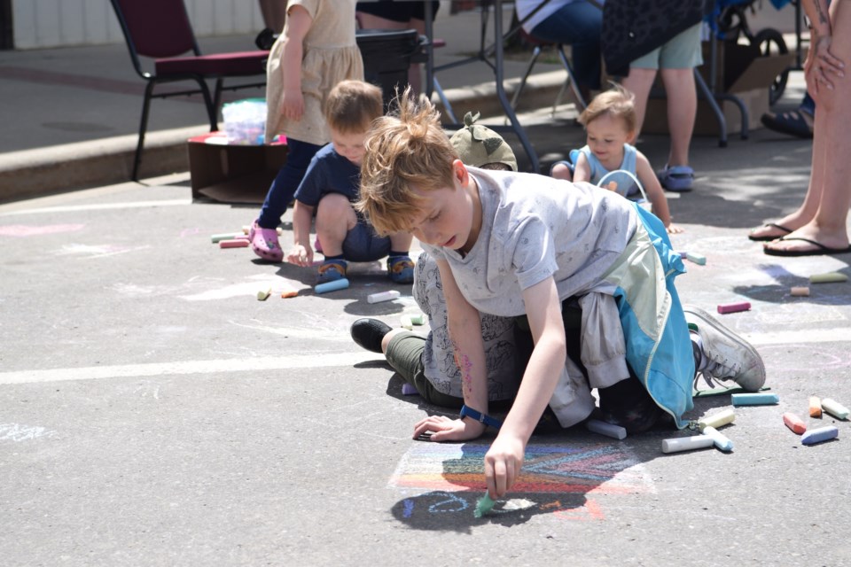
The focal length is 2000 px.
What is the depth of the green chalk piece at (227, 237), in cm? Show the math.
Edge pixels: (210, 239), (247, 235)
Physical size ~ 18.6 cm
Apparent size = sqrt((247 - 210)**2 + (239 - 235)**2) = 37 px
Depth = focal length * physical size / apparent size = 2000 * 18.6 / 37 = 1005.4 cm
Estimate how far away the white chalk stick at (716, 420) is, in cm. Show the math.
Edge pixels: (699, 428), (735, 414)
Physical size ~ 10.9 cm
Apparent size = sqrt((735 - 699)**2 + (428 - 414)**2) = 39 px
Depth = focal length * physical size / apparent size = 2000 * 10.9 / 39 = 559.0 cm
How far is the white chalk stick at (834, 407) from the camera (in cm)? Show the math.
Edge pixels: (821, 401), (850, 418)
Physical size ~ 9.9 cm
Apparent size = sqrt((850 - 821)**2 + (418 - 401)**2) = 34 px
Depth = focal length * physical size / apparent size = 2000 * 9.9 / 34 = 582.4 cm
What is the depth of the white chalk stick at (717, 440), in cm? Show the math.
Edge pixels: (703, 428), (732, 450)
Physical size ~ 9.9 cm
Apparent size = sqrt((732 - 703)**2 + (450 - 428)**2) = 36 px
Depth = focal length * physical size / apparent size = 2000 * 9.9 / 36 = 550.0 cm
